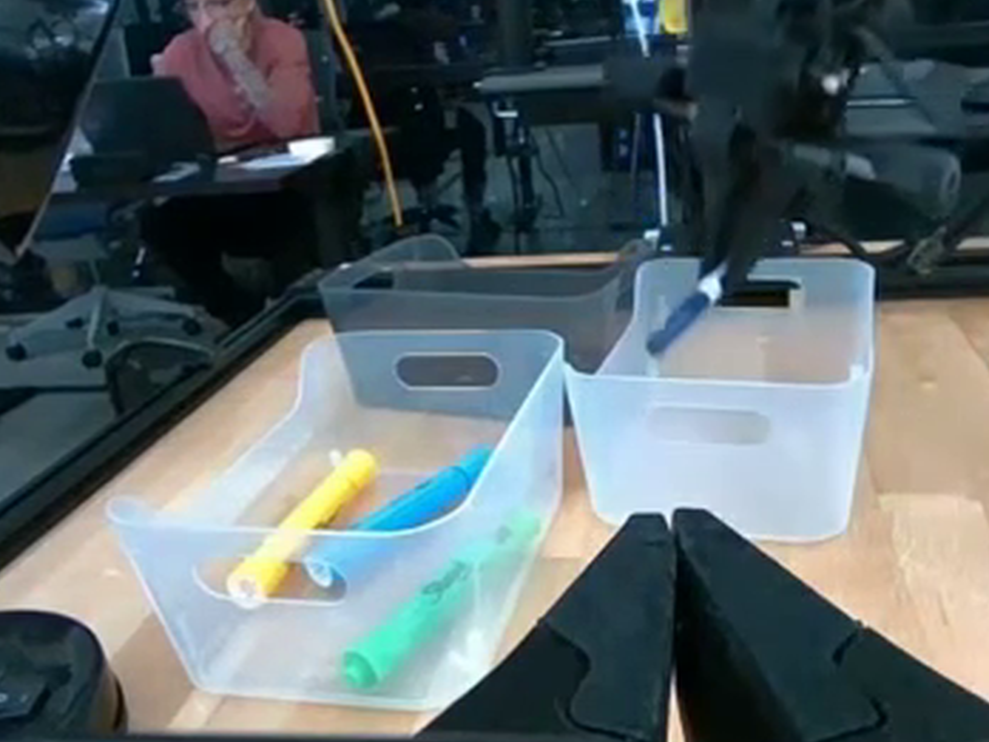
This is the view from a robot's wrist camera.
In the camera image, is it false that the green marker located at (424, 615) isn't on the yellow marker located at (254, 581)'s left? Return JSON.
Answer:
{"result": "no"}
Moving rightward in the image from the green marker located at (424, 615), is the gripper heading toward or away from the yellow marker located at (254, 581)? Return JSON.
Answer:
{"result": "away from"}
